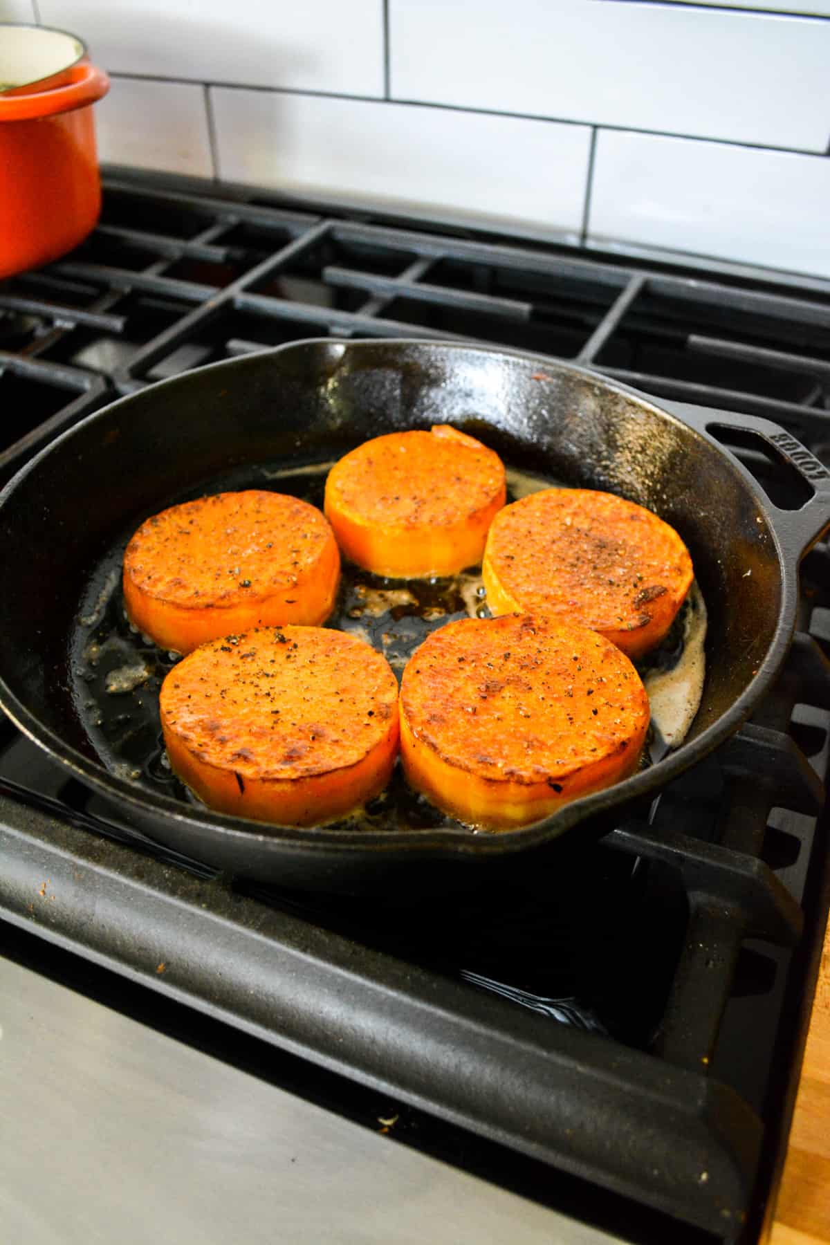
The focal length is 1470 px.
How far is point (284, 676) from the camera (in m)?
0.571
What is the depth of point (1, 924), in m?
0.517
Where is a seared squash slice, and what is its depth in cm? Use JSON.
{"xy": [518, 718], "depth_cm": 55.1}
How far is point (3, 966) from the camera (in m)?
0.500
